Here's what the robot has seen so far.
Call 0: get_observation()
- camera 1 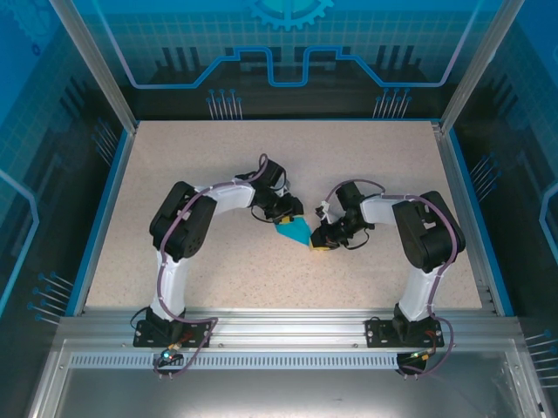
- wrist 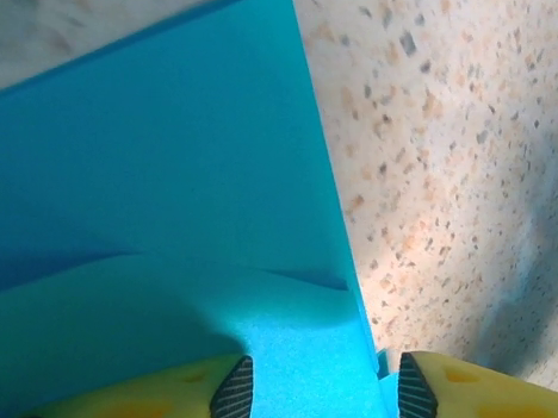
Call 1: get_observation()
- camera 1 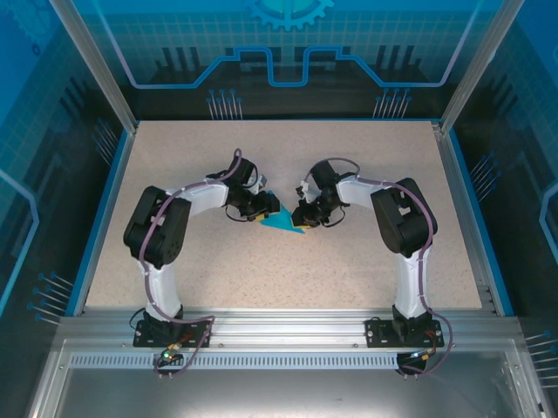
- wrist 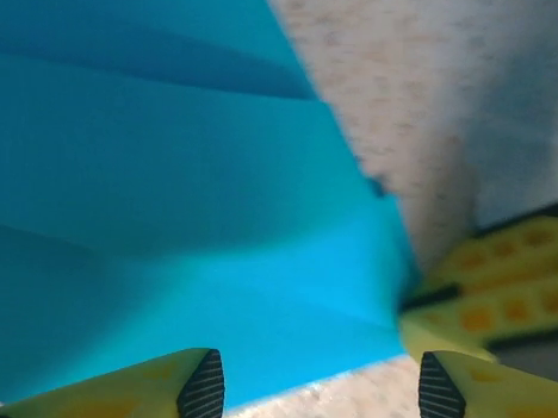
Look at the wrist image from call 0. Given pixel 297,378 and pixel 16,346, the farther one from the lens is pixel 297,378.
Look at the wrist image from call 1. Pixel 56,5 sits 8 centimeters from the camera.
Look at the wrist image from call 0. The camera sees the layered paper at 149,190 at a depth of 7 centimeters.
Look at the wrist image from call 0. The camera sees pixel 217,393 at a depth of 7 centimeters.
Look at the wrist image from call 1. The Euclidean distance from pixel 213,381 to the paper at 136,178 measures 4 centimeters.
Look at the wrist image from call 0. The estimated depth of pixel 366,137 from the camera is 9 centimeters.
